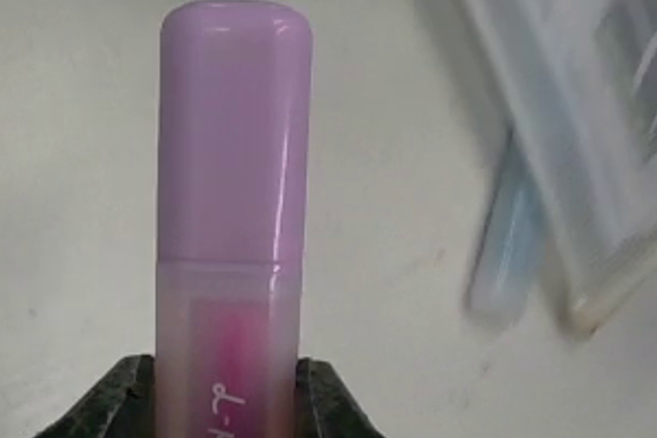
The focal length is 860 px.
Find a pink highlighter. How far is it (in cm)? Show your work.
Location: (237, 55)
Endpoints: (157, 353), (297, 356)
Size in pixels = sqrt((297 - 157)^2 + (356 - 353)^2) = 140 px
Actual size ≈ 2.1 cm
Distance = focal length * actual size / size in pixels = 860 * 2.1 / 140 = 12.9 cm
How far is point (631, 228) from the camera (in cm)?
34.8
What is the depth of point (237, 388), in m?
0.130
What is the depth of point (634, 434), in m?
0.375
